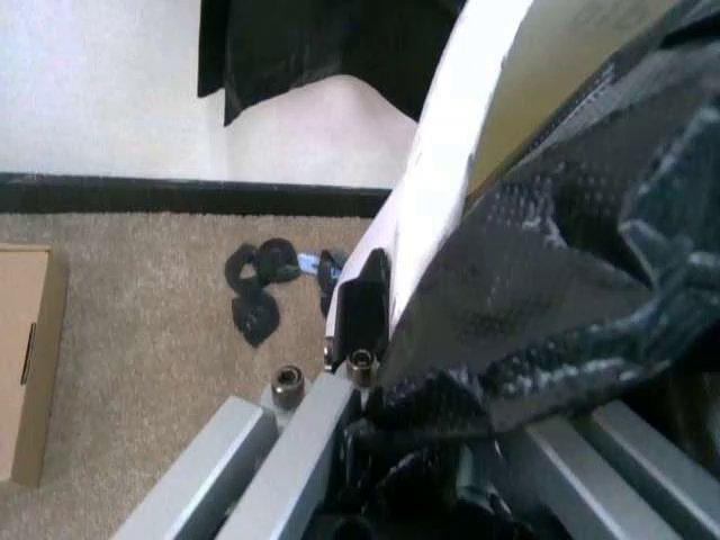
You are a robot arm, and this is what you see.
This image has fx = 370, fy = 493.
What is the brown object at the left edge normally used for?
A cardboard box is normally used for storing or shipping things.
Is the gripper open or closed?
It looks open.
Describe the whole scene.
The camera looks down past grey metal gripper parts at a beige carpet beside a pale wall with a black baseboard. Crumpled, shiny black plastic fills much of the right side, next to a curved white object. Some small black pieces lie on the carpet, and part of a cardboard box shows at the left edge.
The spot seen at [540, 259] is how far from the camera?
~5.6 cm
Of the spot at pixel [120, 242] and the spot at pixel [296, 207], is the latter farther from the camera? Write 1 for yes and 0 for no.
1
